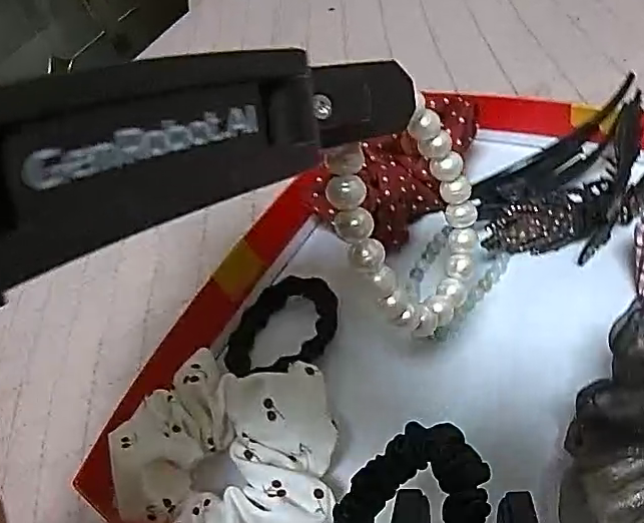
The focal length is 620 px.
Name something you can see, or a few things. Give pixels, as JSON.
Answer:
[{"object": "pearl bracelet", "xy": [412, 219]}, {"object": "black beaded hair tie", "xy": [399, 472]}]

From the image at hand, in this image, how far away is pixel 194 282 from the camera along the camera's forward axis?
1.114 ft

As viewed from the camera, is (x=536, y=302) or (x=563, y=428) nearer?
(x=563, y=428)

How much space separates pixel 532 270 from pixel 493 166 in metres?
0.076

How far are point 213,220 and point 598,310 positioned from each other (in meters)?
0.237

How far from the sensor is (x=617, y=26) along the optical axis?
375 millimetres

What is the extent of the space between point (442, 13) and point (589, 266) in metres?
0.307

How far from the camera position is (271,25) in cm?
58.5

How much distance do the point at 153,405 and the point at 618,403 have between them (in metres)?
0.164

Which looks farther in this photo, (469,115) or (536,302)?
(469,115)

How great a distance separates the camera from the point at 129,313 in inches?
13.68

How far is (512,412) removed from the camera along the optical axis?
0.203 m

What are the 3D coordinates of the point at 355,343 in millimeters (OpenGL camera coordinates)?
(14, -34, -253)

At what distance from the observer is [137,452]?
20.2cm

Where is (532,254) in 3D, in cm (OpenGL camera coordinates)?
(8.8, 0.4, -24.8)

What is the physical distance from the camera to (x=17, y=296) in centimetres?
44.0

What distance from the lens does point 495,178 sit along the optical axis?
235 millimetres
